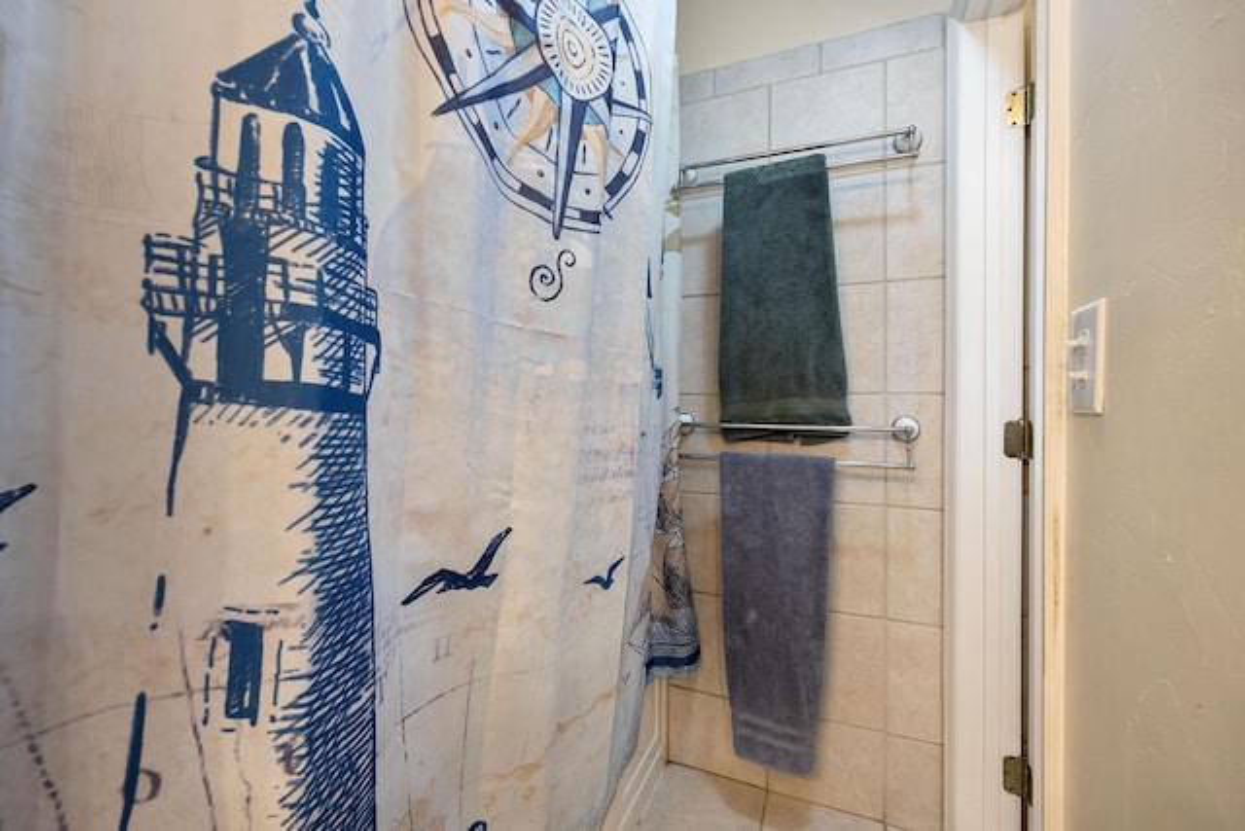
**Question:** Actual length of the lower towel bar located at (893, 431), please.
A) 1.0 ft
B) 0.3 ft
C) 0.6 ft
D) 1.7 ft
**Answer:** D

**Question:** How long is the gray folded towel located at (775, 602) physically?
A) 2.3 ft
B) 4.8 ft
**Answer:** A

**Question:** how long is the thing, the dark green hanging towel located at (781, 302)
A) 1.0 ft
B) 0.5 ft
C) 2.1 ft
D) 0.2 ft
**Answer:** C

